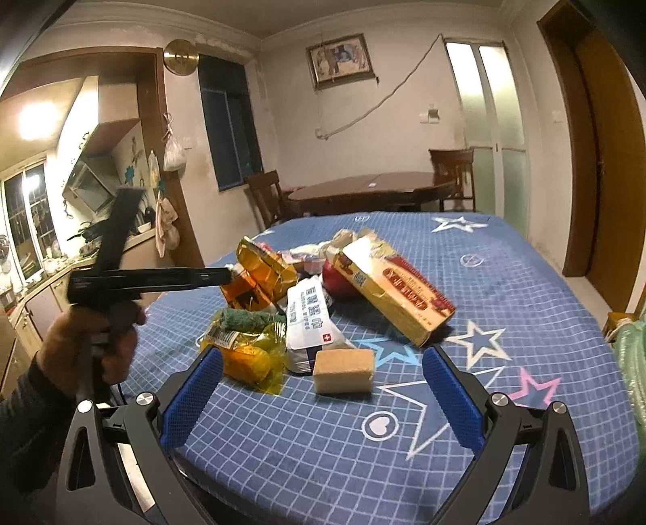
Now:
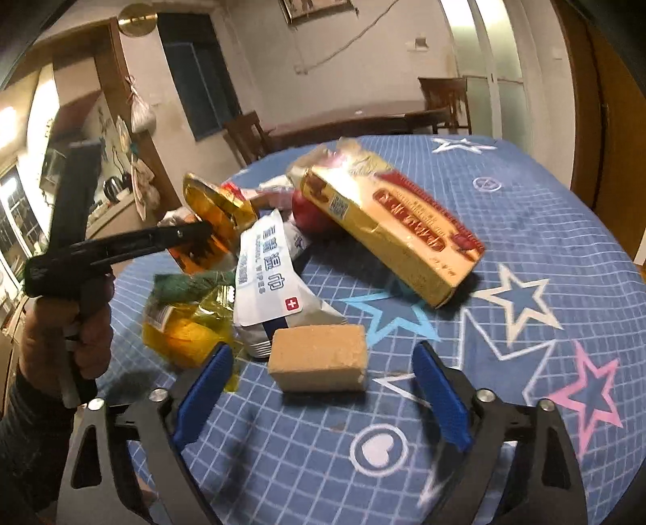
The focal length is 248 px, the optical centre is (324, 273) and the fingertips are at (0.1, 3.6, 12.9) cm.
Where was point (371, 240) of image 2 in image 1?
[379, 302]
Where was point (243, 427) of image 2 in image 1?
[286, 415]
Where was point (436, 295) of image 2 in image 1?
[419, 337]
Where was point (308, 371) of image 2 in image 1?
[341, 374]
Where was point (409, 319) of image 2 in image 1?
[401, 353]
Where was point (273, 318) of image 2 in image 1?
[314, 346]
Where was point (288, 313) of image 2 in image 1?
[324, 343]
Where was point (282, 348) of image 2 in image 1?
[323, 361]
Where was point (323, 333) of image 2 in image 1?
[349, 354]
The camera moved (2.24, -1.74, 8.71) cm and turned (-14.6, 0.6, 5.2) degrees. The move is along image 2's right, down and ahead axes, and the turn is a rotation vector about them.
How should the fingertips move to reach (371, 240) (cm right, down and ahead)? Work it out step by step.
In image 1: (379, 302)
Lens distortion: small
Without the rotation = (379, 302) rotated by (14.6, -0.6, -5.2) degrees = (376, 234)
Disparity in y = 234 - 240 = -6 px, too small to triangulate
Depth by eye ≈ 16.2 cm
Right of the camera = (x - centre x) * depth / focal length = (371 - 324) * 16.2 / 248 = 3.1 cm
Down from the camera = (y - centre y) * depth / focal length = (240 - 273) * 16.2 / 248 = -2.2 cm
From the fingertips = (right, down, depth) - fingertips = (3.1, -2.2, 16.2) - (0.1, 3.6, 12.9) = (3.0, -5.8, 3.3) cm
Between the fingers? no
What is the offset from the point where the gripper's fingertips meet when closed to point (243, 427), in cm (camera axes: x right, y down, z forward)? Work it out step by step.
In image 1: (286, 415)
Lens distortion: significant, but it mostly cancels in the depth
Without the rotation = (286, 415) rotated by (14.6, -0.6, -5.2) degrees = (296, 343)
Disparity in y = 343 - 427 = -84 px
Pixels from centre = 343 - 273 = 70 px
Depth = (focal length * move down - pixels from centre * move ahead) / disparity = (248 * (-1.74) - 70 * 8.71) / (-84) = (-431.52 - 609.7) / (-84) = -1041.22 / (-84) = 12.4 cm
Right of the camera ≈ -4.9 cm
Down from the camera ≈ 9.3 cm
From the fingertips = (right, down, depth) - fingertips = (-4.9, 9.3, 12.4) - (0.1, 3.6, 12.9) = (-5.0, 5.7, -0.5) cm
Between the fingers? no
